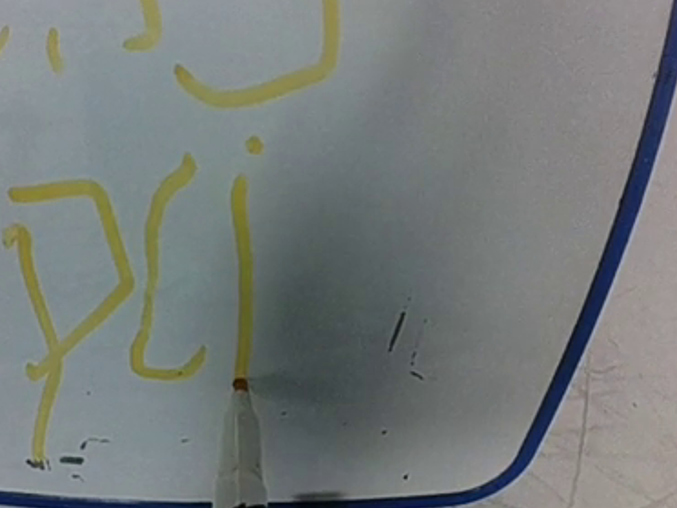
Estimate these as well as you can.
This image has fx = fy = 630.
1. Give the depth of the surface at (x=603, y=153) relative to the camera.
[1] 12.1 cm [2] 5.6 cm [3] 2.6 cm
1
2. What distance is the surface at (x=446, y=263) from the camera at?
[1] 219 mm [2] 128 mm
2
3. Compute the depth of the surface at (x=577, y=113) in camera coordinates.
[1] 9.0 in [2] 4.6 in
2
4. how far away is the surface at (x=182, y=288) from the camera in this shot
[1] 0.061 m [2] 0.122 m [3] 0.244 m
2
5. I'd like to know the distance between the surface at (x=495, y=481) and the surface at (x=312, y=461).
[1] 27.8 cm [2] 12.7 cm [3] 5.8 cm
3
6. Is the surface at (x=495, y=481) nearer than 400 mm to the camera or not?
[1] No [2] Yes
2
